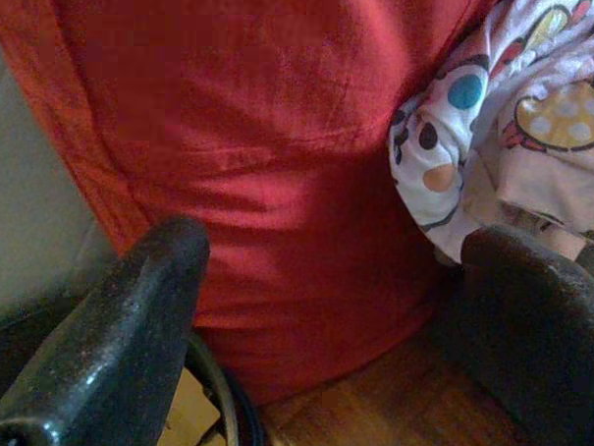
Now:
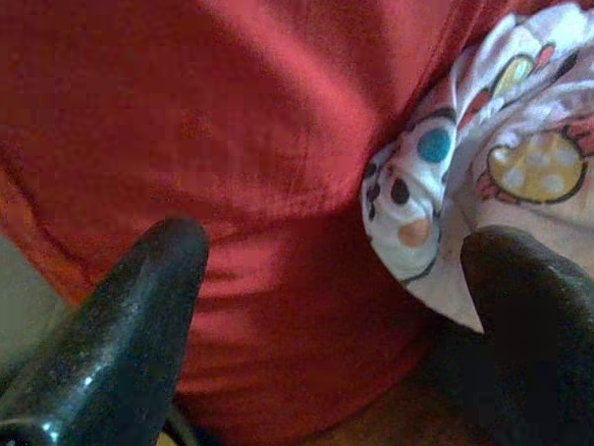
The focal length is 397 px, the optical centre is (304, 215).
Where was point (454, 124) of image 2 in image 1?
[486, 71]
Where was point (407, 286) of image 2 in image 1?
[427, 232]
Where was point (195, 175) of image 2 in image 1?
[247, 90]
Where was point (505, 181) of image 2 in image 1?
[532, 129]
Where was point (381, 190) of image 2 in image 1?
[409, 135]
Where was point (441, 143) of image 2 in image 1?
[472, 90]
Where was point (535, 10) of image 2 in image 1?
out of view
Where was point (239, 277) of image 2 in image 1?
[269, 210]
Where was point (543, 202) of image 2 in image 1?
[569, 149]
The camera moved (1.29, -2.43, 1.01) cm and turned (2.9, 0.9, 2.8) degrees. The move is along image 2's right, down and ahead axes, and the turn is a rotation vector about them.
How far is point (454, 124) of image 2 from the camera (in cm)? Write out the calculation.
Match in image 1: (486, 71)
Lens distortion: small
Corrected for the turn = (486, 71) rotated by (-2.9, -0.9, -2.8) degrees = (469, 86)
Shift in y = 86 - 124 = -38 px
Pixels from centre = 86 - 215 = -129 px
Depth = (focal length * move down - pixels from centre * move ahead) / shift = (397 * (-2.43) - (-129) * 1.01) / (-38) = (-964.71 - (-130.29)) / (-38) = -834.42 / (-38) = 22.0 cm
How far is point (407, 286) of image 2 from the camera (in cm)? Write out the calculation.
Match in image 1: (427, 232)
Lens distortion: small
Corrected for the turn = (427, 232) rotated by (-2.9, -0.9, -2.8) degrees = (422, 246)
Shift in y = 246 - 286 = -40 px
Pixels from centre = 246 - 215 = 31 px
Depth = (focal length * move down - pixels from centre * move ahead) / shift = (397 * (-2.43) - 31 * 1.01) / (-40) = (-964.71 - 31.31) / (-40) = -996.02 / (-40) = 24.9 cm
